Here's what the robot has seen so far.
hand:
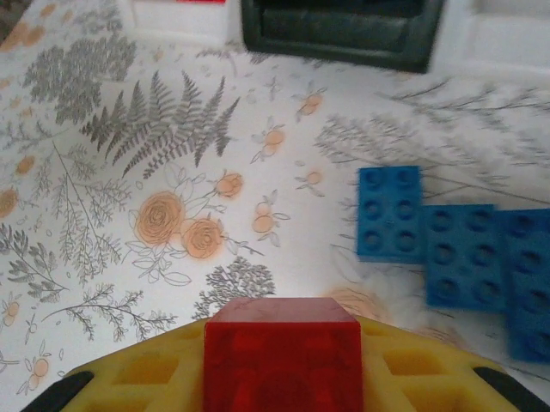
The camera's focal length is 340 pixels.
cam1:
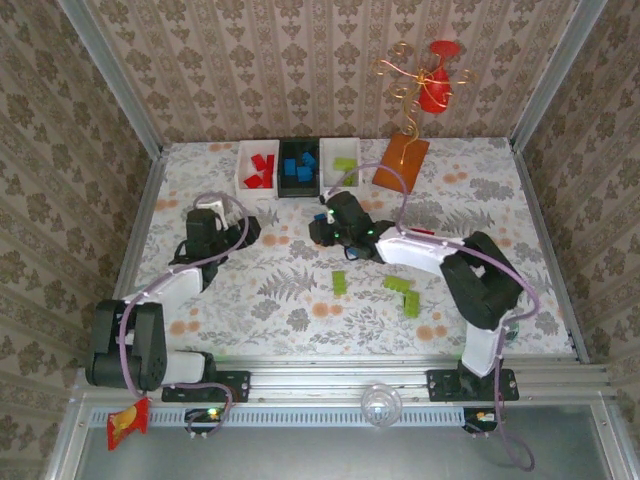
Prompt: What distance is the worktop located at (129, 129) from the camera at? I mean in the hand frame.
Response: 11.0 inches

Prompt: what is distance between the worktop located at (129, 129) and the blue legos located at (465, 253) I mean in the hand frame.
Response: 10.3 inches

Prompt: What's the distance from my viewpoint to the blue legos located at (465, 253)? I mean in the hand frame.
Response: 5.9 inches

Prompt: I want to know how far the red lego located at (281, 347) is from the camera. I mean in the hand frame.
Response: 2.6 inches

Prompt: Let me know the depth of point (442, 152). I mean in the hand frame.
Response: 7.4 inches

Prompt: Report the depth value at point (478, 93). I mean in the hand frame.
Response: 7.6 inches

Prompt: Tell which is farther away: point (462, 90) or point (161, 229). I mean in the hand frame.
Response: point (161, 229)

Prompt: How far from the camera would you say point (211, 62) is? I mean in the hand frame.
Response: 10.8 inches

